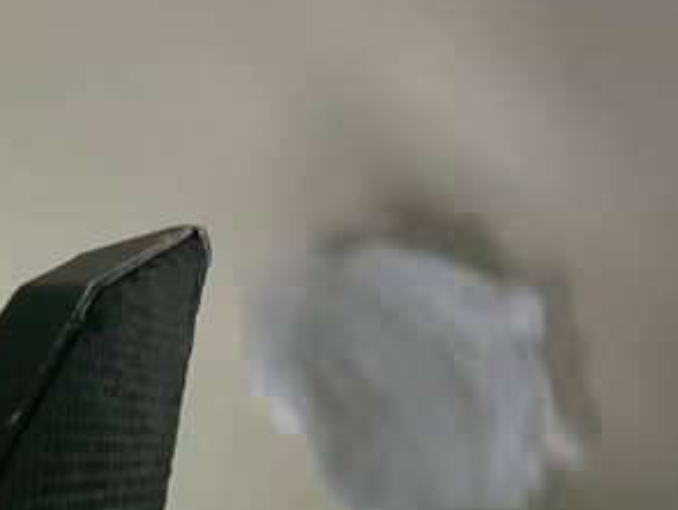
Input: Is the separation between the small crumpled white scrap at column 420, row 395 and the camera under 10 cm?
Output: No
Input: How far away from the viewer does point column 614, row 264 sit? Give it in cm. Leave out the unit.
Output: 15
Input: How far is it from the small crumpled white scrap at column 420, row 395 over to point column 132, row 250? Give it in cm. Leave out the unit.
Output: 7
